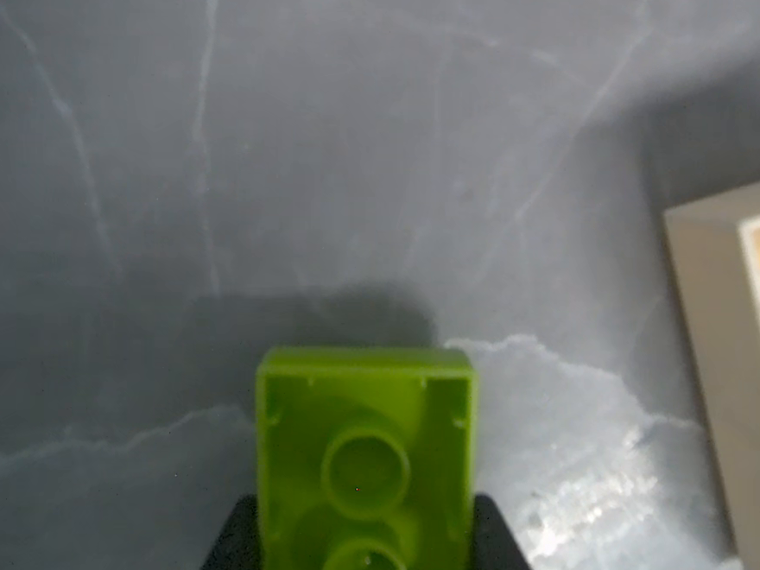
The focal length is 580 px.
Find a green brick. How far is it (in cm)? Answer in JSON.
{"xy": [365, 416], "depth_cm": 8.1}
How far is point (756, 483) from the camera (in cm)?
8.6
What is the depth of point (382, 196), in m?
0.096
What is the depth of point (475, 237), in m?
0.096
